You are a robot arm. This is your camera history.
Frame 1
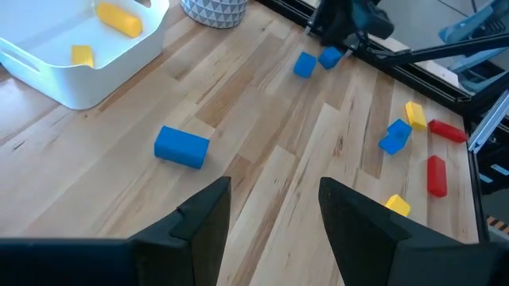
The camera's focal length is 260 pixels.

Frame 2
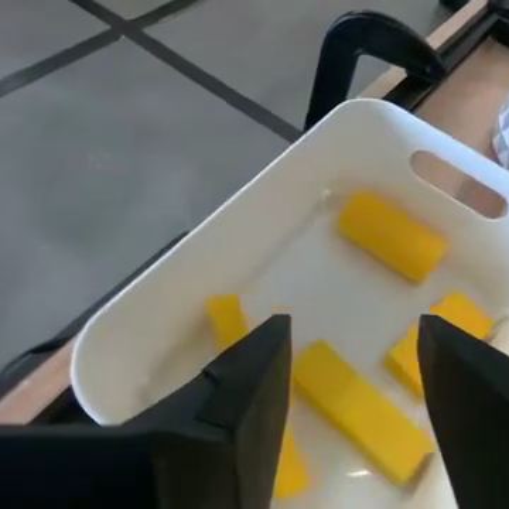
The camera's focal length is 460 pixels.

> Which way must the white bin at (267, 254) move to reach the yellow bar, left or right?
right
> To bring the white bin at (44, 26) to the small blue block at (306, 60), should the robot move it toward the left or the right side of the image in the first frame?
right
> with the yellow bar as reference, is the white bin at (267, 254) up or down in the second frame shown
up
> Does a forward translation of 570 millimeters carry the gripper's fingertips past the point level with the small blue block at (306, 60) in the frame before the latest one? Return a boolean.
true
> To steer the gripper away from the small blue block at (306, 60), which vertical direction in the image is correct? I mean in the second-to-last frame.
down
